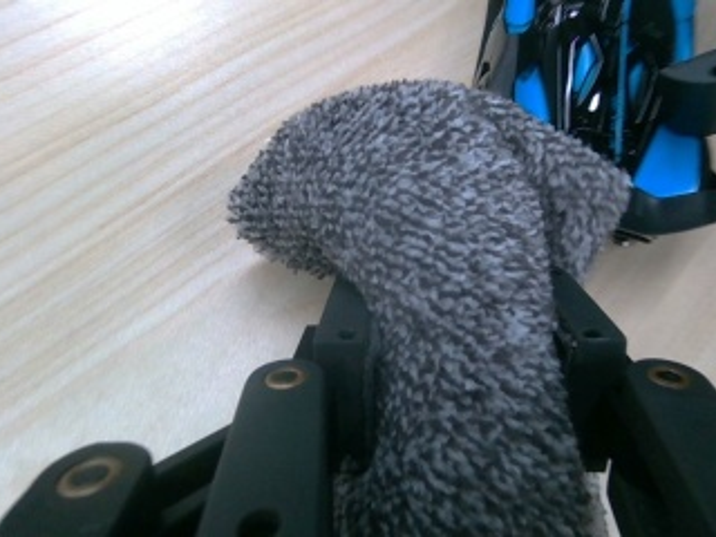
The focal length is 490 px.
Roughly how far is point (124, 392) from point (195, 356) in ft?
0.056

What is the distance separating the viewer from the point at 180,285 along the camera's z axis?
0.421ft

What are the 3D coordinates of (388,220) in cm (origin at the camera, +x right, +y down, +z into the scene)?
(0.4, -0.7, 6.9)

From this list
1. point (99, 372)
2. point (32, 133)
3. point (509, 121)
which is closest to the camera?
point (509, 121)

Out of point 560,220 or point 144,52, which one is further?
point 144,52

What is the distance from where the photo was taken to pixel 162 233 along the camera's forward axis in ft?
0.435

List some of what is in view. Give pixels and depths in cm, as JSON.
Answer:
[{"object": "car", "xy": [600, 68], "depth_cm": 12.6}, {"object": "cloth", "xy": [432, 191], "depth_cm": 6.9}]

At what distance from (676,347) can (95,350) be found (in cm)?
15.5

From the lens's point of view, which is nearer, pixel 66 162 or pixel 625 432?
pixel 625 432

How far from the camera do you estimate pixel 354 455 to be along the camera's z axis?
67 mm

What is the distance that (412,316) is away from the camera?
0.064 m

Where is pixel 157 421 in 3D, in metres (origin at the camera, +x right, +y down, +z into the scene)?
(-0.046, 0.035, 0.117)

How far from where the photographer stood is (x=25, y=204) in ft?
0.435

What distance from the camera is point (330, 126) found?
79 mm

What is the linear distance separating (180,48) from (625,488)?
162mm

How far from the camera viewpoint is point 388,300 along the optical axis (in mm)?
67

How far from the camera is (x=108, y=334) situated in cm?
12.3
